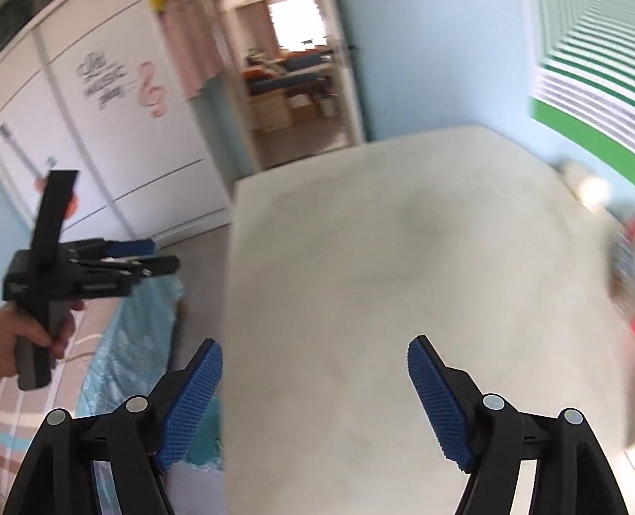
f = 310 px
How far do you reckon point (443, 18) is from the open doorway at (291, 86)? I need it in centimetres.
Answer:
Around 316.9 centimetres.
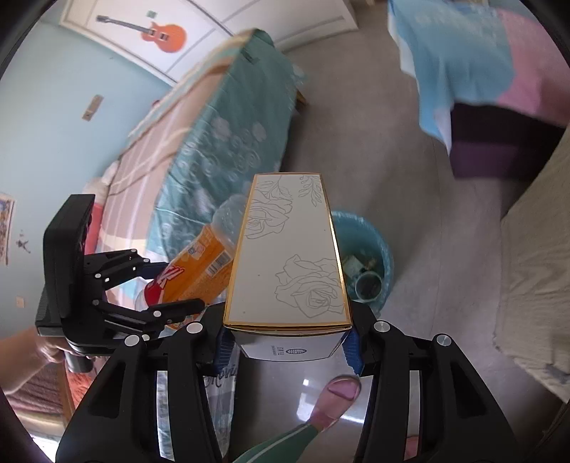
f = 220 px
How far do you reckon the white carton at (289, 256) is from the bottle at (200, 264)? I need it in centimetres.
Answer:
Around 11.3 centimetres.
